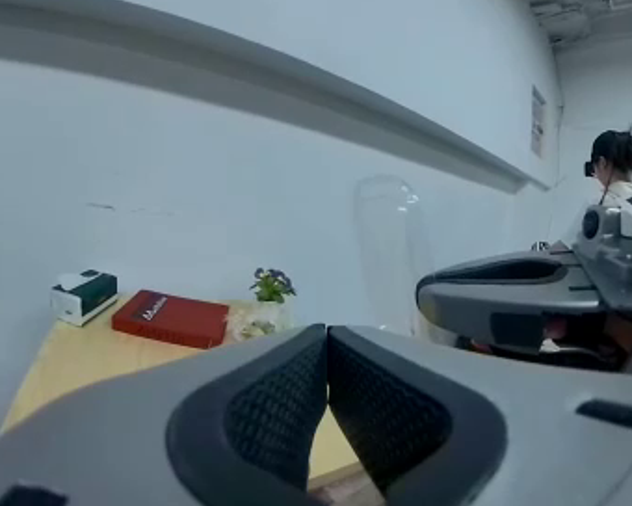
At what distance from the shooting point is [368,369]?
0.085 meters

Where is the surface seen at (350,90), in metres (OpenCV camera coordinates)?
(0.116, -0.536, 0.821)

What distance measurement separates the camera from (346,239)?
1108 mm

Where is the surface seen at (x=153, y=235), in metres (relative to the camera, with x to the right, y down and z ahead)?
(-0.457, -0.036, 0.731)

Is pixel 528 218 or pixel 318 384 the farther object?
pixel 528 218

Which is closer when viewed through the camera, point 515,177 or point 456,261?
point 456,261

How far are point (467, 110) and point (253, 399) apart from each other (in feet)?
4.903

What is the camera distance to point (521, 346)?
122 mm

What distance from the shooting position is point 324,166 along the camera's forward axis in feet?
3.163

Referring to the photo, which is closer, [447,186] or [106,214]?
[106,214]

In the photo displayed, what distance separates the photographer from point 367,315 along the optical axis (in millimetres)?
1294

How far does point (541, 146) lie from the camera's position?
6.280ft

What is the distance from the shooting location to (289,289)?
2.538 feet

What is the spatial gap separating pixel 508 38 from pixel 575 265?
7.214 ft

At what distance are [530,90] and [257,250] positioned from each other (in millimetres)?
2355

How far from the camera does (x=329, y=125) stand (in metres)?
0.928

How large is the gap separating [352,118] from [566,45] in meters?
3.208

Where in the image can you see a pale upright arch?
[389,231]
